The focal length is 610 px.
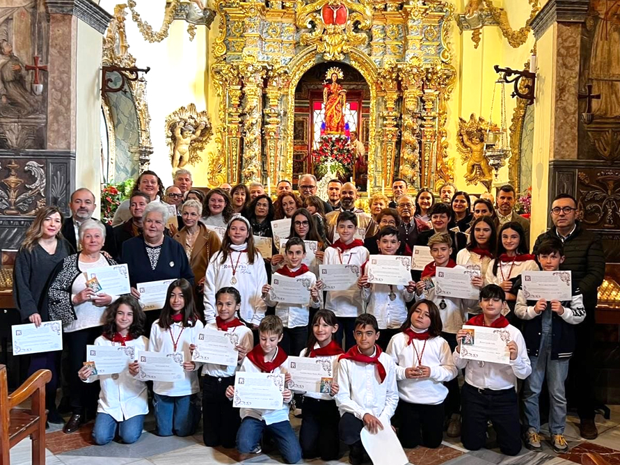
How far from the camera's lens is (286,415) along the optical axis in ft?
15.1

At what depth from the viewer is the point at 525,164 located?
33.6ft

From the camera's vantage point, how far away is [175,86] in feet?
43.7

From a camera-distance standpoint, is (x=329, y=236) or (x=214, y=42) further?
(x=214, y=42)

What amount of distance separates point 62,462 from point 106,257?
65.6 inches

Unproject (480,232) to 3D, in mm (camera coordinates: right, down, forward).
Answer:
(1475, 3, 5279)

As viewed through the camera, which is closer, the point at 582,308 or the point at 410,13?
the point at 582,308

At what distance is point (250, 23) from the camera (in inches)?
577

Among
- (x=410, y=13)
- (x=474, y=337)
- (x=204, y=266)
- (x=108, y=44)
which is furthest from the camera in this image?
(x=410, y=13)

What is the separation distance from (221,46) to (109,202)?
23.2 feet

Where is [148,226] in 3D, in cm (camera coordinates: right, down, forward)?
(-136, -5, 518)

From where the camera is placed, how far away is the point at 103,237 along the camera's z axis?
5.16 meters

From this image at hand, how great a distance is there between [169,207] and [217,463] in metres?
2.67

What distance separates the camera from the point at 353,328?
5.55 m

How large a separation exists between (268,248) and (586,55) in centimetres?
386

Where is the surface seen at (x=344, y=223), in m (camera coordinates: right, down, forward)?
(0.32, -0.09, 5.54)

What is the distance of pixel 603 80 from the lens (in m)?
6.35

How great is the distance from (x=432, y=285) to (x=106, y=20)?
5.11m

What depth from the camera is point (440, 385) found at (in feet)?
15.7

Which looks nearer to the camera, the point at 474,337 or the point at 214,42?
the point at 474,337

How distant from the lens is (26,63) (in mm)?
6811

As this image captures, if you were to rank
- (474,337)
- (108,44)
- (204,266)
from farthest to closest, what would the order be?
(108,44) → (204,266) → (474,337)

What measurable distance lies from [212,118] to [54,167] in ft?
27.6
